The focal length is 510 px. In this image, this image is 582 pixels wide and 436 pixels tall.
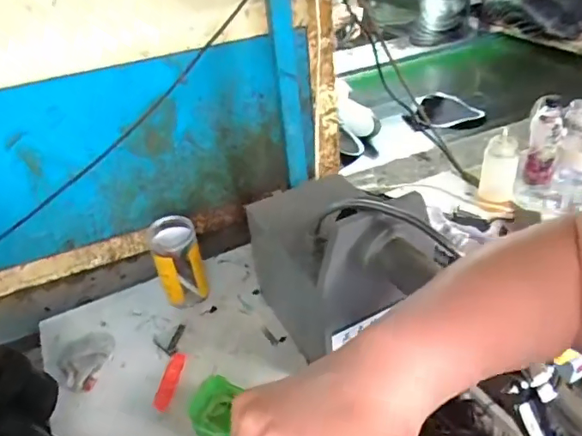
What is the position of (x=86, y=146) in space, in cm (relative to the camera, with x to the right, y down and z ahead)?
(-41.9, -14.7, 103.9)

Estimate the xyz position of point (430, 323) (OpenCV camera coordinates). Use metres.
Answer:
(0.085, 0.064, 0.309)

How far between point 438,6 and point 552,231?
258.6cm

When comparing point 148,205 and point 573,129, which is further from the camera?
point 148,205

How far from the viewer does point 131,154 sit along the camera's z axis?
1102 mm

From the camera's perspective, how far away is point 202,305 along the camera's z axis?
998 mm

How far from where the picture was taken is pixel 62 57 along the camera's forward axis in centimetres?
103.2

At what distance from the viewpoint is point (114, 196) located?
1.15m

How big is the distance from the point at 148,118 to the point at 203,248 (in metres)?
0.39

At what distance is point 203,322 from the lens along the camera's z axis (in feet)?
3.17

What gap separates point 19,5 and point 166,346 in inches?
27.34

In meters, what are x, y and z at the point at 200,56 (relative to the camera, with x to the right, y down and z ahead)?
(-0.191, -0.341, 1.071)

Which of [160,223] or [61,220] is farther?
[61,220]

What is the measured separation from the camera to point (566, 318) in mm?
323

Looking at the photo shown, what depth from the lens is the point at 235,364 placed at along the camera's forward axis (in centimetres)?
89.1

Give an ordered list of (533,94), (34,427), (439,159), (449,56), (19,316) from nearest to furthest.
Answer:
(34,427) → (19,316) → (439,159) → (533,94) → (449,56)

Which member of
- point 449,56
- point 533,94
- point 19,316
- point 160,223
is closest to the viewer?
point 160,223

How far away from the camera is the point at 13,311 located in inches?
43.58

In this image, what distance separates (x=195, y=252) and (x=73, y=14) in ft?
1.76

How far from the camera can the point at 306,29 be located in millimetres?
1173

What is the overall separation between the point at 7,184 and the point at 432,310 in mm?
996

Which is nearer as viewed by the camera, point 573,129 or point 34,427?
point 34,427

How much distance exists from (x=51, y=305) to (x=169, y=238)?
396 mm
